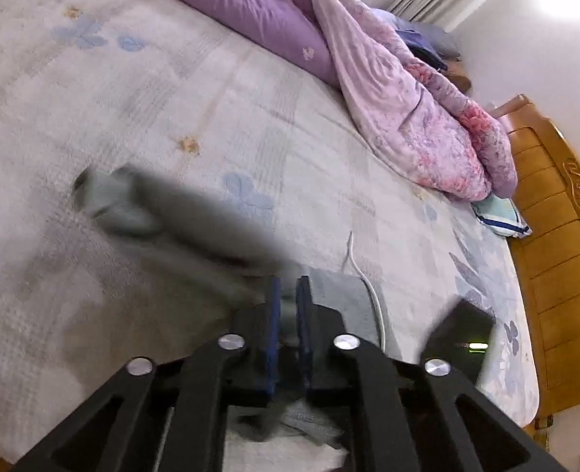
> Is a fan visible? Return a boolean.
false
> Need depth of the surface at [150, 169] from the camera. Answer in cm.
32.9 centimeters
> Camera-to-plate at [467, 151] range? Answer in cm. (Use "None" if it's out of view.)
None
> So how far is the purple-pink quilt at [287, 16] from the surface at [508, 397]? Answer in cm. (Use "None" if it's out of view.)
132.2 centimeters
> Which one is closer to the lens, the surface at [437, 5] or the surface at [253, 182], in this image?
the surface at [253, 182]
